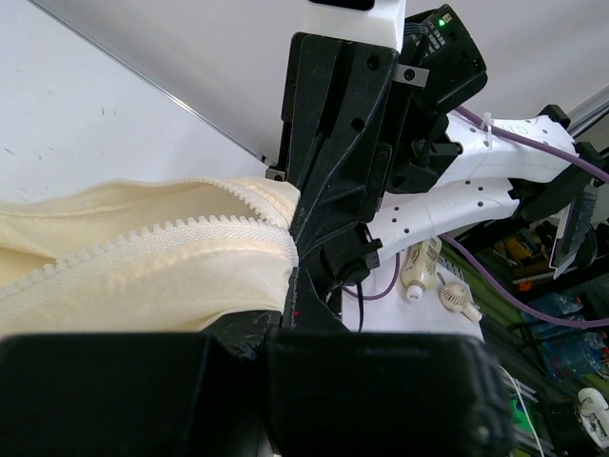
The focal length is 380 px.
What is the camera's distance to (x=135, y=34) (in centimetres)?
63.7

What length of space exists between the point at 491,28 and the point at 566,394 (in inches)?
164.36

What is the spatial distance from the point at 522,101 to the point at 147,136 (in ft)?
2.177

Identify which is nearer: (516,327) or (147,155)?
(147,155)

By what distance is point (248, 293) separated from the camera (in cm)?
10.9

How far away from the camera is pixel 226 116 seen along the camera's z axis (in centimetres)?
72.9

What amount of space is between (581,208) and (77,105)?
791mm

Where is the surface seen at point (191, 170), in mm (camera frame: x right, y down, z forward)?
(-175, -95, 581)

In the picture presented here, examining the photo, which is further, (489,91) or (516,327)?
(516,327)

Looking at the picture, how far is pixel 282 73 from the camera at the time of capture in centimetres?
66.7

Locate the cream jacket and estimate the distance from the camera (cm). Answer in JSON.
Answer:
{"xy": [143, 276], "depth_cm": 10.8}

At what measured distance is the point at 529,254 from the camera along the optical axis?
4279 mm

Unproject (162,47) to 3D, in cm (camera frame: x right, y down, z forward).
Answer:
(-24.9, -32.4, 65.0)

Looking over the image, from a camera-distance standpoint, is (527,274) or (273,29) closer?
(273,29)

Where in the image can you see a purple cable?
(533, 144)

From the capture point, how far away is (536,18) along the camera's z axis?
0.587 metres

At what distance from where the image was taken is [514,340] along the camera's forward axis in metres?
3.528

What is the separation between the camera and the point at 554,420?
886mm

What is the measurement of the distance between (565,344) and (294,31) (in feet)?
13.753
